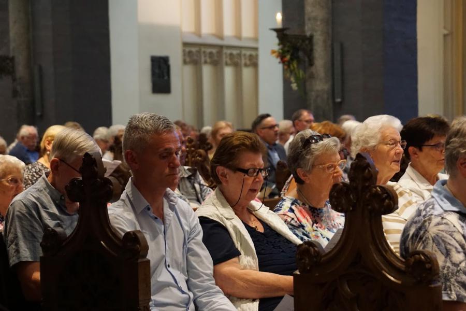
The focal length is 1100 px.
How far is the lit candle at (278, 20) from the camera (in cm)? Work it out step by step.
Edge pixels: (278, 11), (278, 27)
True size ≈ 21.4 cm
Apparent size = 27 - 11 = 16 px
Depth = focal length * true size / apparent size = 1100 * 21.4 / 16 = 1471.2 cm
